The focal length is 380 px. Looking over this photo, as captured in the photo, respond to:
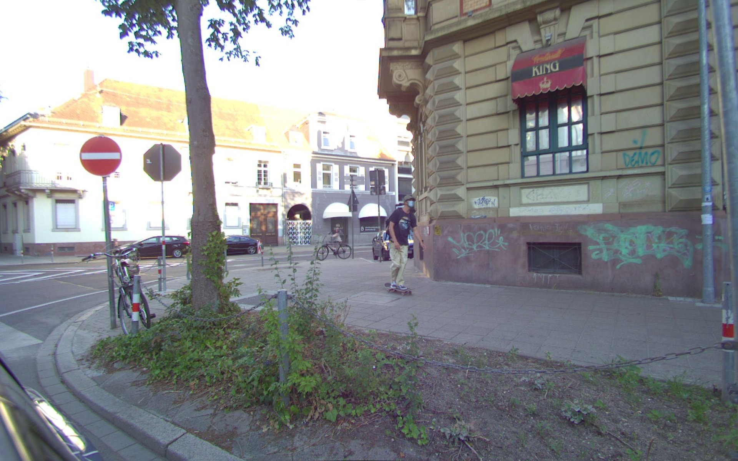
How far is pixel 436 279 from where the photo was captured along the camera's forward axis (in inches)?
322

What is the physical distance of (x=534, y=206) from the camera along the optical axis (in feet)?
23.3

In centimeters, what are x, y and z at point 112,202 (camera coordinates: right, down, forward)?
(-1643, -169, 2510)

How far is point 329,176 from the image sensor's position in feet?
120

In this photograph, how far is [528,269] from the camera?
7099 millimetres

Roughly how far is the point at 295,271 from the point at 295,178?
29570 mm

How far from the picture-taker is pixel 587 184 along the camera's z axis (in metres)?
6.67

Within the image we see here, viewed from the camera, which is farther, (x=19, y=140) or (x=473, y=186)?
(x=19, y=140)

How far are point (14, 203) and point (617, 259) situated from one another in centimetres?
3580

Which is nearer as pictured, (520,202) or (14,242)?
(520,202)

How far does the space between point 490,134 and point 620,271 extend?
130 inches

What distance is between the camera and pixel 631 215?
20.3 ft

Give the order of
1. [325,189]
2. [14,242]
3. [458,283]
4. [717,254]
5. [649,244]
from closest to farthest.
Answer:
[717,254] < [649,244] < [458,283] < [14,242] < [325,189]

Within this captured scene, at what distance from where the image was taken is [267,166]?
33.2 m

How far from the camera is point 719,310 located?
15.8 ft

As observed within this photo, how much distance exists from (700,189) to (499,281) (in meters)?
3.32

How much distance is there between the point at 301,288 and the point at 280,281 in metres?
1.54

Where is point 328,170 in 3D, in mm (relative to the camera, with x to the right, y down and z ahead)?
(-3582, -5762, 38884)

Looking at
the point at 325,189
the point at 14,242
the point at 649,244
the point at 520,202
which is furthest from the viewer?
the point at 325,189

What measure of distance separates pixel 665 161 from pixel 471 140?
10.5 ft

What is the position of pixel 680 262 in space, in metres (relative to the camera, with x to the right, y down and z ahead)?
(4.79, 0.49, 5.79)

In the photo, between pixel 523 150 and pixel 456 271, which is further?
pixel 456 271

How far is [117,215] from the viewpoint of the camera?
27231mm
